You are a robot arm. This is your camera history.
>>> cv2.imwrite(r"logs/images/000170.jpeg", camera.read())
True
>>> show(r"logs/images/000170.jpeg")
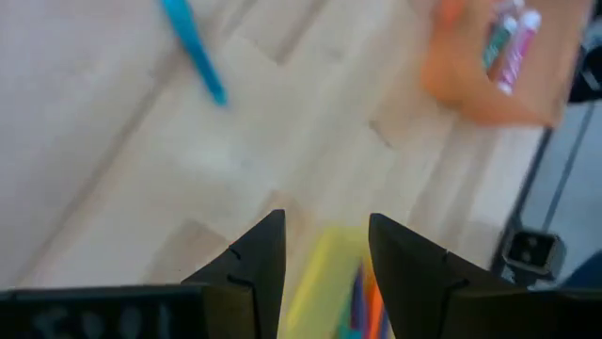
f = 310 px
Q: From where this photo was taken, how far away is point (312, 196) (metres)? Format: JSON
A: {"estimate_m": 0.246}
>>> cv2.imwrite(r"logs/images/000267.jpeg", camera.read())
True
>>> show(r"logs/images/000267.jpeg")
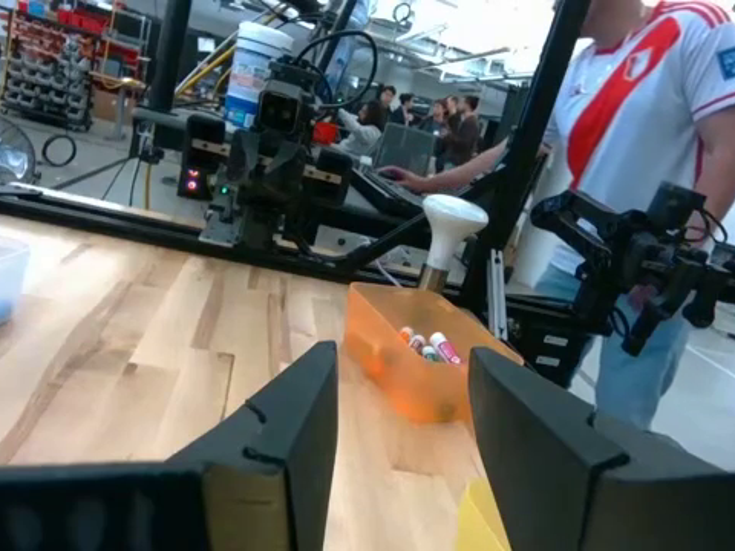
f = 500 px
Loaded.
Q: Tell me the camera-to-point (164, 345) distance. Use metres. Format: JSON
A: {"estimate_m": 0.418}
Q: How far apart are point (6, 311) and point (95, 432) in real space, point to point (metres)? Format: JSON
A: {"estimate_m": 0.163}
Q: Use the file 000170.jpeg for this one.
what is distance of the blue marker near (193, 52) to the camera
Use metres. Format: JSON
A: {"estimate_m": 0.201}
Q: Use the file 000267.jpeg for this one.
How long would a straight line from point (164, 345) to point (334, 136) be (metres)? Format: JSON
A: {"estimate_m": 0.304}
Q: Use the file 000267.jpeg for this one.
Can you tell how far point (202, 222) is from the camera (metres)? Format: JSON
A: {"estimate_m": 0.719}
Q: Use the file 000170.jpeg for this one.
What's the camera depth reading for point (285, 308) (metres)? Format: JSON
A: {"estimate_m": 0.236}
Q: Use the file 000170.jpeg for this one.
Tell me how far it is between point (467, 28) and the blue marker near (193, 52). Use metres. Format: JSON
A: {"estimate_m": 0.223}
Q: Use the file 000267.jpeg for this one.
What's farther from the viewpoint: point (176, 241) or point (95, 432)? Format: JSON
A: {"estimate": "point (176, 241)"}
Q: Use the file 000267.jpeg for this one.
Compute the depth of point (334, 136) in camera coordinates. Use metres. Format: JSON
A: {"estimate_m": 0.579}
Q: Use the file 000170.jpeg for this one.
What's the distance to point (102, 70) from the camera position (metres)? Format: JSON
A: {"estimate_m": 0.181}
